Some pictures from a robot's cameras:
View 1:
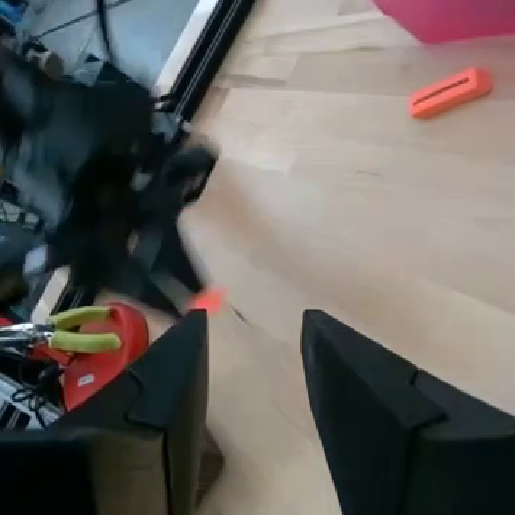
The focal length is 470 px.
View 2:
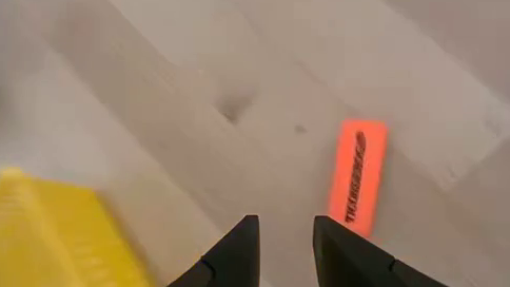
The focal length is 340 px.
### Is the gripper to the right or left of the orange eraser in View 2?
left

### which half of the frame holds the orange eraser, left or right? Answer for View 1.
right

